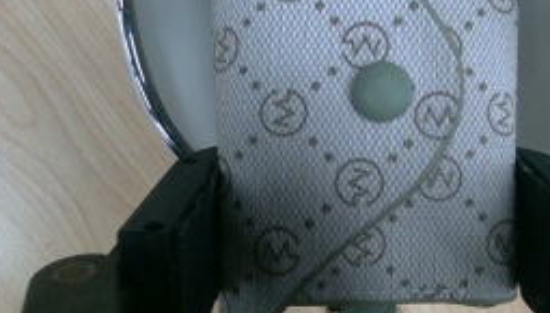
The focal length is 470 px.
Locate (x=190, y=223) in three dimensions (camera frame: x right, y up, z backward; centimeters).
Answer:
(-1.2, -1.0, -7.0)

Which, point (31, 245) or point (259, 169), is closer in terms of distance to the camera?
point (259, 169)

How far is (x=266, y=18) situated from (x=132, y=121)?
4.81 inches

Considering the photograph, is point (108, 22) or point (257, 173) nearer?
point (257, 173)

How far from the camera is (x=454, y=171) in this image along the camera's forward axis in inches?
2.84

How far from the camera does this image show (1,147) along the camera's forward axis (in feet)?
0.590

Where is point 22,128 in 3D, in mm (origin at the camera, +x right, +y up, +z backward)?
(-90, 10, -179)

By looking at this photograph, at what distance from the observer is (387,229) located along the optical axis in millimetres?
74

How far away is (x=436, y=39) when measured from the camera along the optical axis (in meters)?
0.071

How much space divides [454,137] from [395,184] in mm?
12

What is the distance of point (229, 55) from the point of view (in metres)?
0.076

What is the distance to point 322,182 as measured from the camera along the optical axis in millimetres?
73

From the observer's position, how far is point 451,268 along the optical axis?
0.074 m

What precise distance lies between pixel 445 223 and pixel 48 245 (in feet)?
0.548

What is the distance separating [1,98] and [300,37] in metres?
0.143

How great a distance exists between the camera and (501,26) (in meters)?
0.072

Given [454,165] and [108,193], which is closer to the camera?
[454,165]

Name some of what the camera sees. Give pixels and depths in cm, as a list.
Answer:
- grey patterned pouch (365, 106): 7.2 cm
